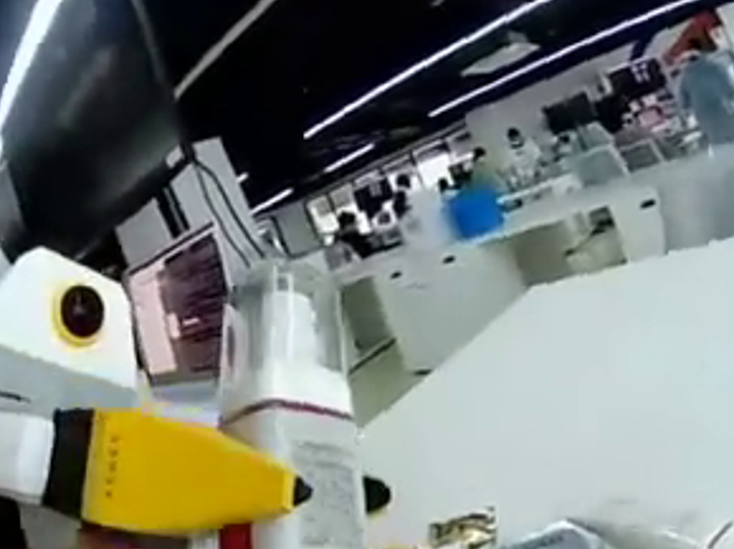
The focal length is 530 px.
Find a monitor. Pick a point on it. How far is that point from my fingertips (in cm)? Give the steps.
Where the fingertips would meet: at (343, 542), depth ~ 12.8 cm
Monitor: at (178, 289), depth ~ 81.9 cm
Forward = object depth - fingertip depth = 81.9 - 12.8 = 69.1 cm
Right of the fingertips ~ -20.1 cm
Down from the fingertips ~ -11.1 cm
Distance = sqrt(forward**2 + right**2 + down**2) = sqrt(69.1**2 + (-20.1)**2 + (-11.1)**2) = 72.8 cm
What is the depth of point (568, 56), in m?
4.818
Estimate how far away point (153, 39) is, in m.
0.518
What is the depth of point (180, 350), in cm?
85.3
